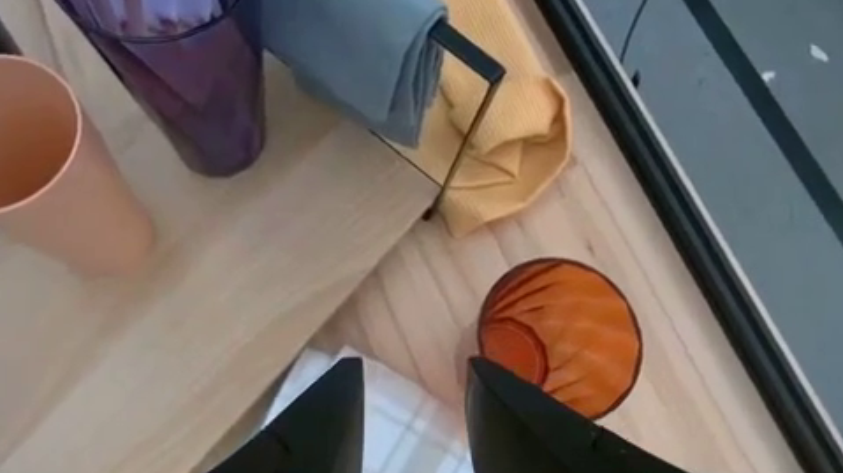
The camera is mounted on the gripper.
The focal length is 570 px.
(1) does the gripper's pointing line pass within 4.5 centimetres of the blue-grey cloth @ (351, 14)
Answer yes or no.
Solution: no
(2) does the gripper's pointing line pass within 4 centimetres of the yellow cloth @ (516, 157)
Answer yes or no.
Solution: no
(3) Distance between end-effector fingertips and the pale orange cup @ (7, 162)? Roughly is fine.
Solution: My estimate: 28 centimetres.
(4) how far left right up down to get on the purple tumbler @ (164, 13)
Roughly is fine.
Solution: 12 centimetres to the left and 8 centimetres up should do it.
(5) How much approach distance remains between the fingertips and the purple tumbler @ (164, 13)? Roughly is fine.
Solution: About 24 centimetres.
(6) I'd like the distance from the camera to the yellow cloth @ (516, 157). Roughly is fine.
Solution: It's about 44 centimetres away.
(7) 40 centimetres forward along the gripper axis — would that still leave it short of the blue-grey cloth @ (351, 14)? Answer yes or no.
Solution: no
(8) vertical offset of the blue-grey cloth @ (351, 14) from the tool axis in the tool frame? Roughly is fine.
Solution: The up/down move of the end effector in its own frame that lines it up with the blue-grey cloth @ (351, 14) is 8 centimetres up.
